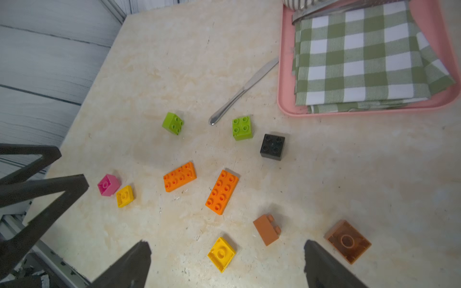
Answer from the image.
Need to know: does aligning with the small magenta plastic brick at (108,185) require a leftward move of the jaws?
Yes

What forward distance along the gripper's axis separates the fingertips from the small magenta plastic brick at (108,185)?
8.4 in

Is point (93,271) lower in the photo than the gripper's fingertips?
Yes

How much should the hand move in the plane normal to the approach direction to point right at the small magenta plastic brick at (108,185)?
Left: 10.0 in, down: 4.9 in

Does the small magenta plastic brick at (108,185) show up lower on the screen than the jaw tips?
No

